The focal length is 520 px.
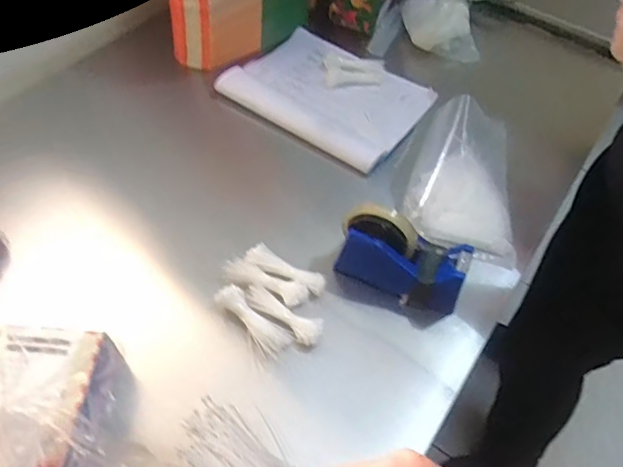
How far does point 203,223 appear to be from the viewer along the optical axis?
1.294 m

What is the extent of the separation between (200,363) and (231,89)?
676 mm

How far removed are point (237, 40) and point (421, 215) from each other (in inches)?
18.14

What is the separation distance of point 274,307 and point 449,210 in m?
0.277

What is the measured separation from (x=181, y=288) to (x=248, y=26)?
0.624 metres

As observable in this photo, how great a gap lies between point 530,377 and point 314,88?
2.539 ft

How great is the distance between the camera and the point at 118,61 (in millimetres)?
1011

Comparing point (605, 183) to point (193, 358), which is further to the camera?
point (193, 358)

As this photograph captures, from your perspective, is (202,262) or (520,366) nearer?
(520,366)

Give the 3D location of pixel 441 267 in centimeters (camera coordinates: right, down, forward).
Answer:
(15.4, 4.0, 61.8)

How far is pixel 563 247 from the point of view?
38.17 inches

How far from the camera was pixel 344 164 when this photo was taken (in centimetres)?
78.5

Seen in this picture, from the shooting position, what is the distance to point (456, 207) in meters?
0.713

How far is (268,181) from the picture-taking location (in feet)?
4.345

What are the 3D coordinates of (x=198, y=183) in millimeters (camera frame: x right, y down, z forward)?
(-270, -120, 1249)

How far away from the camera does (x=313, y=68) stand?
0.907 metres

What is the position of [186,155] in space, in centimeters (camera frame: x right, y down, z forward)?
(-29.0, -18.1, 121.6)

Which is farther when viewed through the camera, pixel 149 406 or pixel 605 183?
pixel 149 406

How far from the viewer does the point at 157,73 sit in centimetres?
105.8

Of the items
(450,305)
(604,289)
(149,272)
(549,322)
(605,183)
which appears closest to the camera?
(450,305)

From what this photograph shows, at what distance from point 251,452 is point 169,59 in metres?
0.797

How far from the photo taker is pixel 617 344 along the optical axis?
983 mm

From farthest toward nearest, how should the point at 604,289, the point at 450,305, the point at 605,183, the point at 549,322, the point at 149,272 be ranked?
the point at 149,272
the point at 549,322
the point at 604,289
the point at 605,183
the point at 450,305
